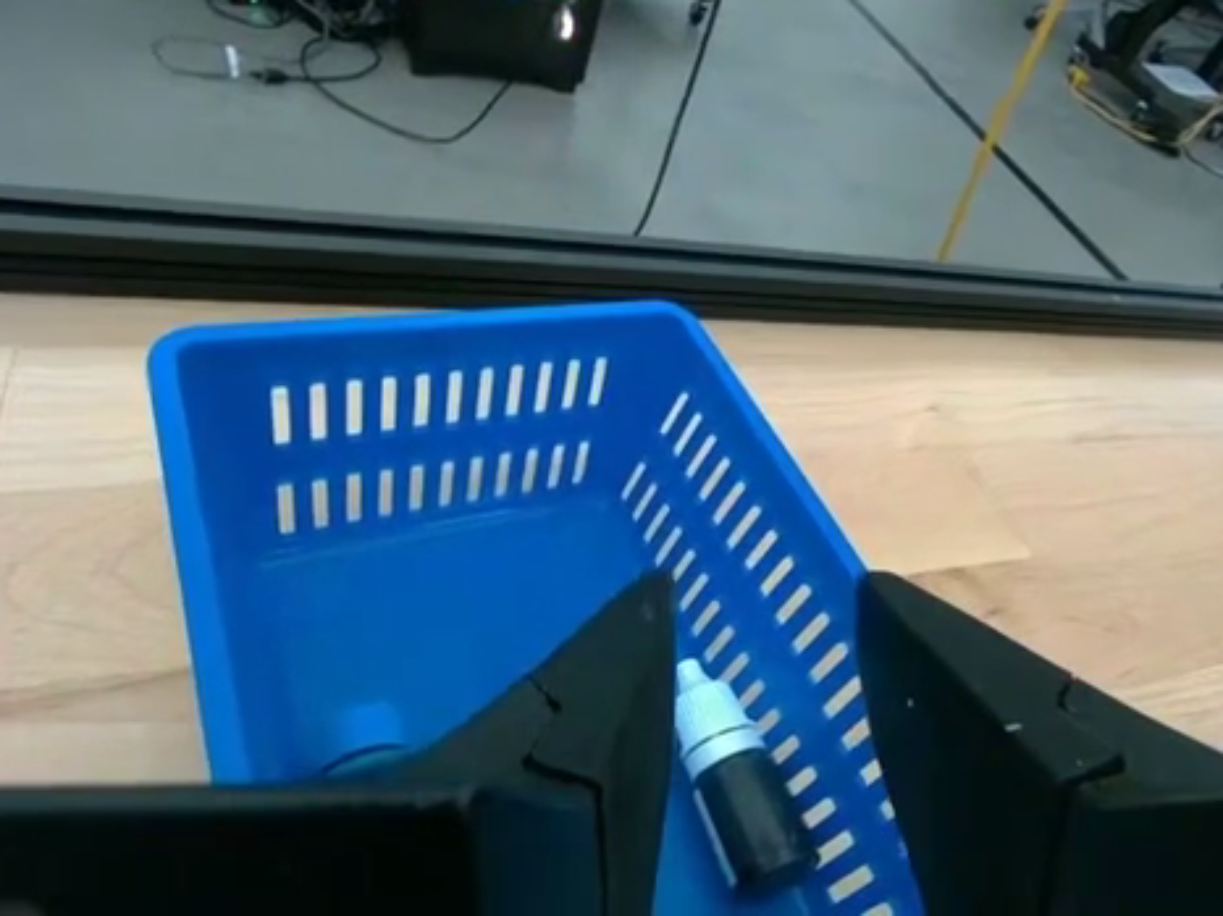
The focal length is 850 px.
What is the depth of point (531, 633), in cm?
19.6
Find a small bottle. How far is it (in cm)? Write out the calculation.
Location: (762, 841)
Edges: (697, 792), (768, 758)
Apparent size = √((768 - 697)² + (792 - 758)²) = 79 px
Actual size ≈ 1.6 cm
Depth = focal length × actual size / apparent size = 850 × 1.6 / 79 = 17.2 cm
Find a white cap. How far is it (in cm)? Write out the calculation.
Location: (715, 728)
Edges: (682, 661), (725, 757)
Apparent size = √((725 - 682)² + (757 - 661)²) = 105 px
Actual size ≈ 2.4 cm
Depth = focal length × actual size / apparent size = 850 × 2.4 / 105 = 19.4 cm
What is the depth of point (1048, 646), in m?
0.248
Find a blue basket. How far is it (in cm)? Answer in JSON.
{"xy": [442, 471], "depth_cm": 20.1}
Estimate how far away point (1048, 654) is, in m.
0.246
